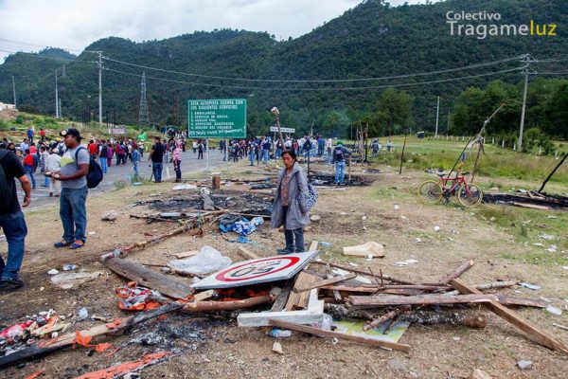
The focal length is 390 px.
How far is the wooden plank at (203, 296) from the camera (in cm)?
422.7
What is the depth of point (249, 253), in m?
5.94
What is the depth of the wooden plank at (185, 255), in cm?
613.1
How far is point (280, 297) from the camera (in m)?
4.04
